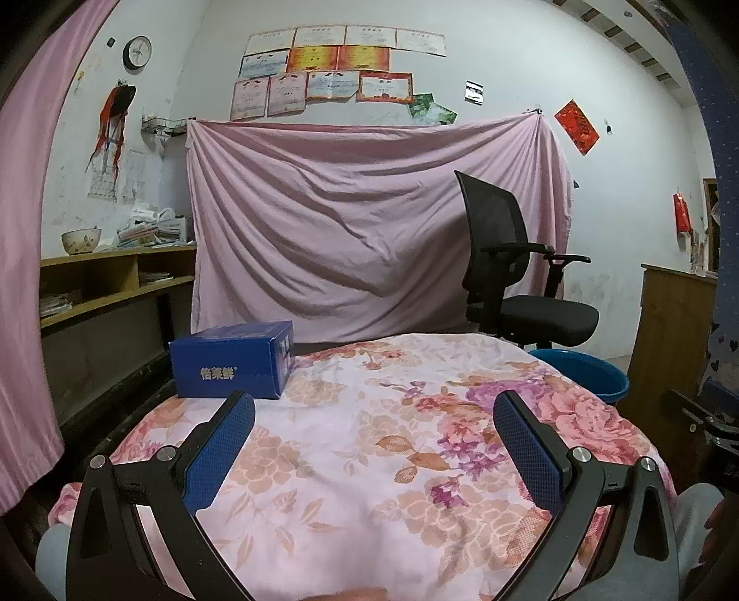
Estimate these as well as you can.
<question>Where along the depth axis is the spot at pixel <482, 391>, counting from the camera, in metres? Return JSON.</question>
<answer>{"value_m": 0.329}</answer>
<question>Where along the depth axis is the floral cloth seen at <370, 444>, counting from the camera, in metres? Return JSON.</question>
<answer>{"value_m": 0.244}</answer>
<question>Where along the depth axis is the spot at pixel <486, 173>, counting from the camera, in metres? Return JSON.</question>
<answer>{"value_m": 1.207}</answer>
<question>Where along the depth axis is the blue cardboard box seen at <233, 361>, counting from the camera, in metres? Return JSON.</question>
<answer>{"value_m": 0.302}</answer>
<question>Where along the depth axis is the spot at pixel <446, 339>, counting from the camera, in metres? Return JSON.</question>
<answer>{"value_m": 0.563}</answer>
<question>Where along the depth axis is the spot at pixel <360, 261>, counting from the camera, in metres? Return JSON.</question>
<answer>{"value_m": 1.219}</answer>
